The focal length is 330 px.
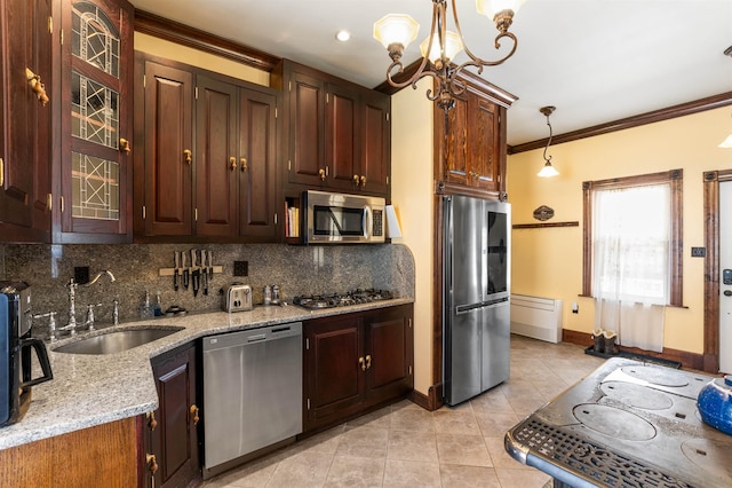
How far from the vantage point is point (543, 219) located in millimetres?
4840

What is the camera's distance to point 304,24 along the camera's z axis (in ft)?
7.43

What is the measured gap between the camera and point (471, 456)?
2189mm

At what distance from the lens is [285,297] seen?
2.83m

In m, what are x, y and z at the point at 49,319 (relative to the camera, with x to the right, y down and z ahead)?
(-1.80, 0.43, 1.86)

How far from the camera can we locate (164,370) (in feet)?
5.38

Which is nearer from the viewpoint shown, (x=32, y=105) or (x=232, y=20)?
(x=32, y=105)

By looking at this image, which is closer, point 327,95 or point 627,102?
point 327,95

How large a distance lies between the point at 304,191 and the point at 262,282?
84 centimetres

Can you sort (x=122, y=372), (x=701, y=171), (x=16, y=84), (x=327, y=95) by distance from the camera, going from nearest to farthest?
(x=16, y=84) → (x=122, y=372) → (x=327, y=95) → (x=701, y=171)

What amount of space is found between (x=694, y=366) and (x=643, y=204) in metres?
1.84

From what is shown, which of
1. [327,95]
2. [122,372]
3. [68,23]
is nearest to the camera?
[122,372]

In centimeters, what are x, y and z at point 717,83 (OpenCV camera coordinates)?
(333, -152, 310)

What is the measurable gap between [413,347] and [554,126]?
3.49m

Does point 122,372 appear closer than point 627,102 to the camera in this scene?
Yes

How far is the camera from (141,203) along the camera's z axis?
78.0 inches

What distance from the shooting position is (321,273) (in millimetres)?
3074

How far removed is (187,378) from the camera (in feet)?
5.96

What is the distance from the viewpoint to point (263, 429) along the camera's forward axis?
2.12m

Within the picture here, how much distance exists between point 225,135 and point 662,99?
4.35 meters

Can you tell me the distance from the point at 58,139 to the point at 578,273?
5323 millimetres

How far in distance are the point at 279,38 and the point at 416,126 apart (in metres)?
1.28

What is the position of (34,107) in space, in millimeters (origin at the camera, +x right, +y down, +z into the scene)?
(-1193, -493, 1180)
